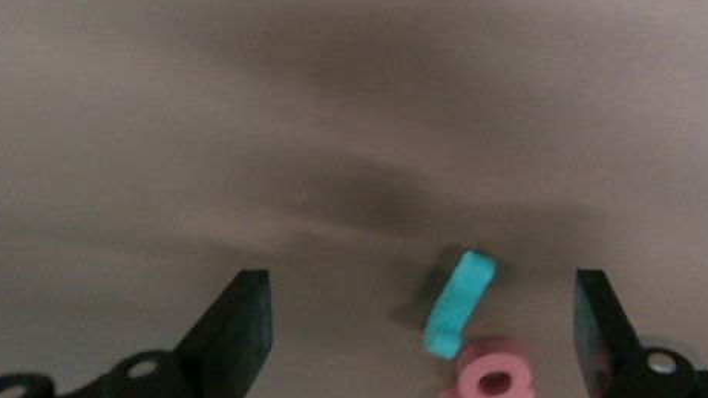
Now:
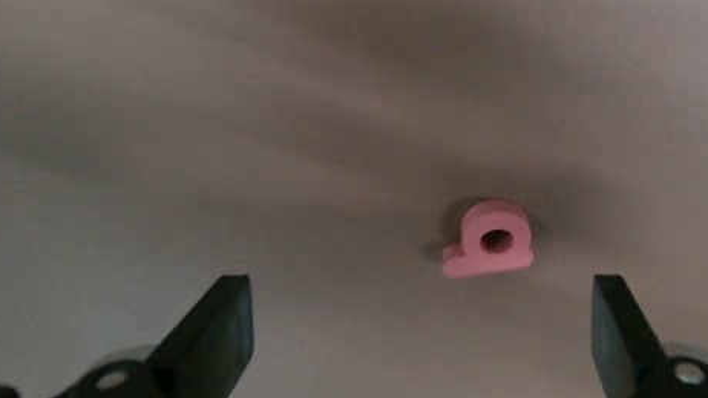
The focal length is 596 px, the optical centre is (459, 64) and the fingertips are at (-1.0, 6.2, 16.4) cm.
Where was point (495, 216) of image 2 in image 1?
[493, 356]
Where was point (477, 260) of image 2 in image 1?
out of view
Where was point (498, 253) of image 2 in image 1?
[497, 395]
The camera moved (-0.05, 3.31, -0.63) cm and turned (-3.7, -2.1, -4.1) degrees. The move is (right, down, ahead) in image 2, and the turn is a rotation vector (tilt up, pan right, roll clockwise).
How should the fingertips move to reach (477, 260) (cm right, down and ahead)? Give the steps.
In image 1: out of view, so can't triangulate
Depth by eye ≈ 21.1 cm
Right of the camera = (x − centre x) × depth ÷ focal length = (477 − 459) × 21.1 ÷ 596 = 0.6 cm
Down from the camera = (y − centre y) × depth ÷ focal length = (260 − 64) × 21.1 ÷ 596 = 6.9 cm
Offset = (right, down, depth) − fingertips = (0.6, 6.9, 21.1) − (-1.0, 6.2, 16.4) = (1.6, 0.7, 4.7) cm
Between the fingers? no
